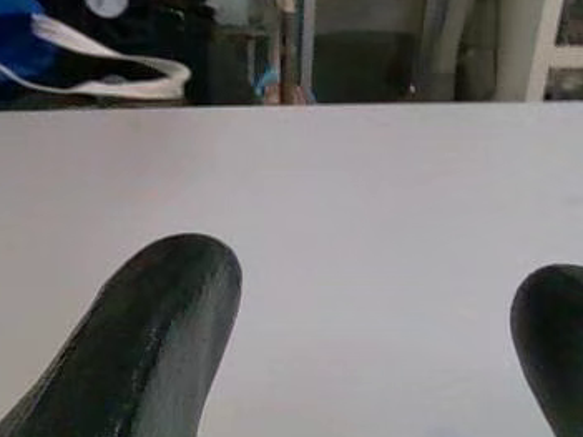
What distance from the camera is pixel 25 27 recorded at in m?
0.71

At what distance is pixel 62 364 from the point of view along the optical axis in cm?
7.1

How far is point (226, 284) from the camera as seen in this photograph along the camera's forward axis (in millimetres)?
103

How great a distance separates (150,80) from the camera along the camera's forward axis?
28.42 inches

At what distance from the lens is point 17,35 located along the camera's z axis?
71.0 cm

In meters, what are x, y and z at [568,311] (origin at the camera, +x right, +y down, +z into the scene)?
(0.035, 0.012, 0.085)

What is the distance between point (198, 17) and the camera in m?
0.99

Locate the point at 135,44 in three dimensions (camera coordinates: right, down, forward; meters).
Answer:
(-0.189, -0.212, 0.847)

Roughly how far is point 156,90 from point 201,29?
12.90 inches

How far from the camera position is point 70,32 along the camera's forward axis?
0.71m

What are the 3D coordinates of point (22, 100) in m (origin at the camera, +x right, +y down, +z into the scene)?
(-0.244, -0.107, 0.637)

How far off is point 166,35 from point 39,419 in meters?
0.87

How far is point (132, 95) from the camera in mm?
649

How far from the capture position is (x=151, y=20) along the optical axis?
85.9cm
